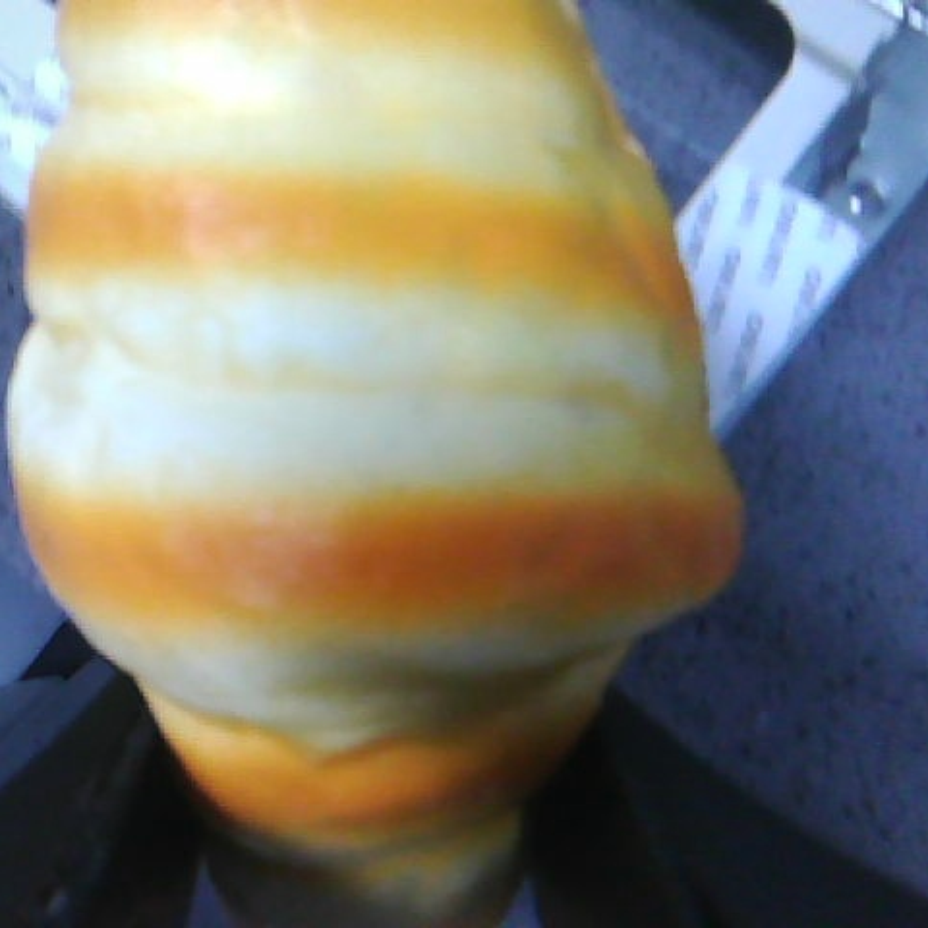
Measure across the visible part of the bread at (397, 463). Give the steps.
Real size ≈ 5.9 cm
Endpoints: (12, 463), (724, 463)
Apparent size = 724 - 12 = 712 px
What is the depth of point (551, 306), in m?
0.069
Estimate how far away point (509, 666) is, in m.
0.070
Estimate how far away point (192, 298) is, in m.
0.066
